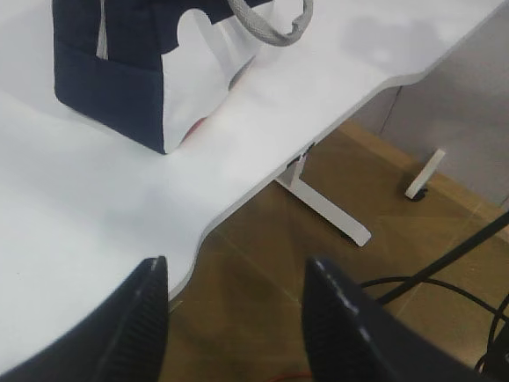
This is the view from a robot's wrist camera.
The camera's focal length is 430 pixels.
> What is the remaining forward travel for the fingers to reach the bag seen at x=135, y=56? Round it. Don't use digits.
Eleven inches.
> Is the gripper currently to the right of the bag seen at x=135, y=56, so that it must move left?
Yep.
